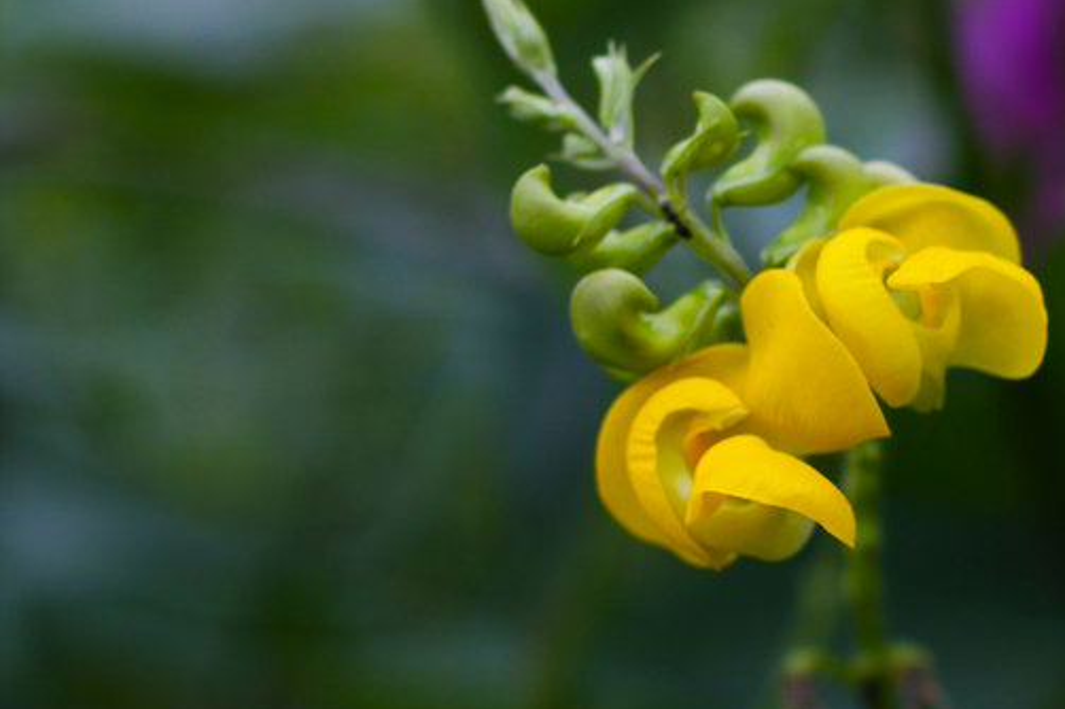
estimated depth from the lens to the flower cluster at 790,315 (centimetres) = 17.8
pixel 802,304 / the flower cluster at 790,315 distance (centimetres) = 0.1
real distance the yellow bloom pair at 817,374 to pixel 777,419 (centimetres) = 0.5
